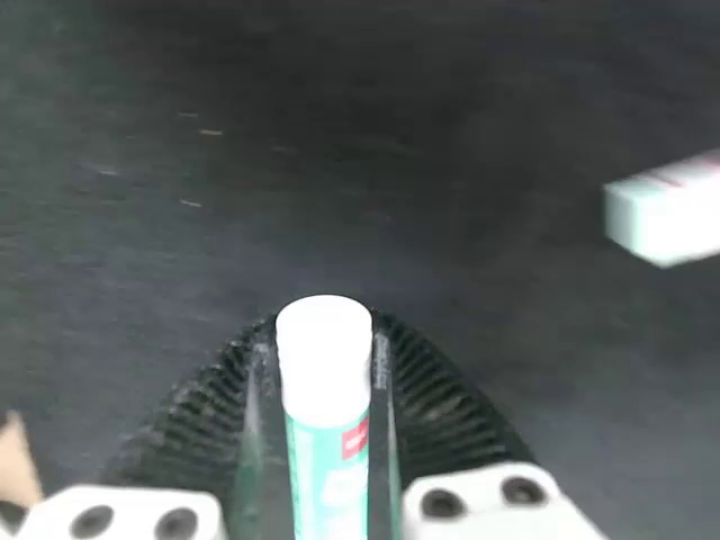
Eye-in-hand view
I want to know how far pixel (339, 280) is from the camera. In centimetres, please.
~14.3 cm
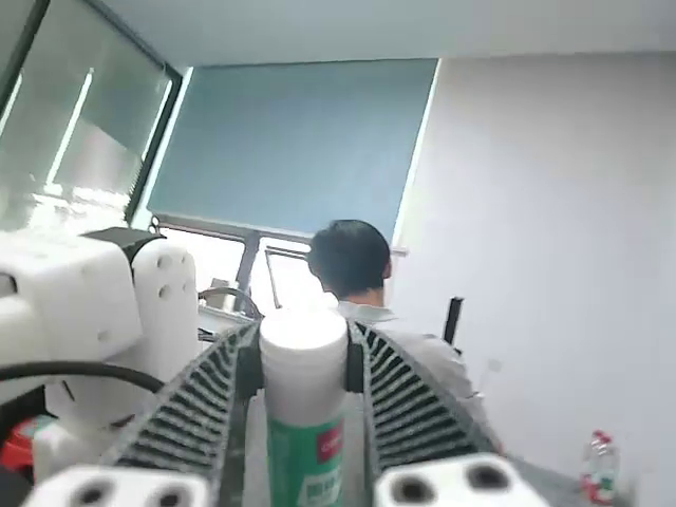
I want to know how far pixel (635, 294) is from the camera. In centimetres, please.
~164.9 cm
